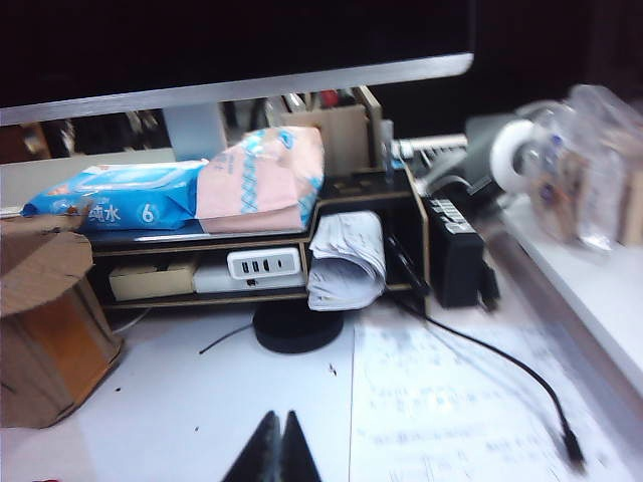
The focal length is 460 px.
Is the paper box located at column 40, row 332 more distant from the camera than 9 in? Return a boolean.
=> true
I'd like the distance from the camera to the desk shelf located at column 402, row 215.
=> 22.6 in
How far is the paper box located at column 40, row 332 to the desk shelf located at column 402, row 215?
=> 15.7 in
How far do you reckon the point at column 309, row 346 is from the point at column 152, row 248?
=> 7.7 in
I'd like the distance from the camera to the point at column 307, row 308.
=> 20.2 in
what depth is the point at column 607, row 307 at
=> 15.9 in
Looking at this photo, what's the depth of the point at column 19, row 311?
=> 13.2 in
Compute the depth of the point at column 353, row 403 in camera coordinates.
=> 15.8 in
